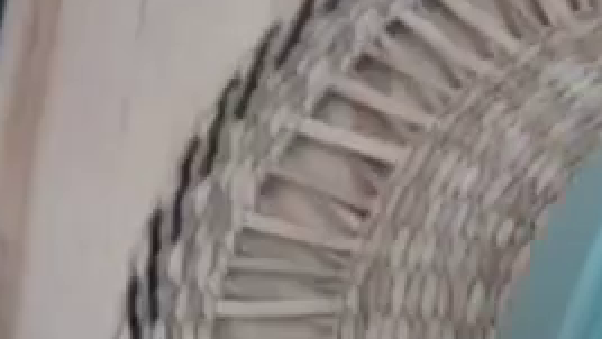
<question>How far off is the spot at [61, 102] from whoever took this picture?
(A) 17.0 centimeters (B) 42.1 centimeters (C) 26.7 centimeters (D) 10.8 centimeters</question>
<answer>(C) 26.7 centimeters</answer>
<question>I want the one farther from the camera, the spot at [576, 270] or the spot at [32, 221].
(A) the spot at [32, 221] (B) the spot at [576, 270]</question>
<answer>(A) the spot at [32, 221]</answer>
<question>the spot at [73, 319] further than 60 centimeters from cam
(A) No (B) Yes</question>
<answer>(A) No</answer>
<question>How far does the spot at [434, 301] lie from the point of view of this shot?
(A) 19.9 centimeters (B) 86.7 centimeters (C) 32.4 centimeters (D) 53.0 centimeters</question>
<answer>(A) 19.9 centimeters</answer>
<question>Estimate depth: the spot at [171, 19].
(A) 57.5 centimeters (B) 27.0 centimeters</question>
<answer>(B) 27.0 centimeters</answer>
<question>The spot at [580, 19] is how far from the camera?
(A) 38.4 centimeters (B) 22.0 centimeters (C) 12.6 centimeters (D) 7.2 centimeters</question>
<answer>(B) 22.0 centimeters</answer>
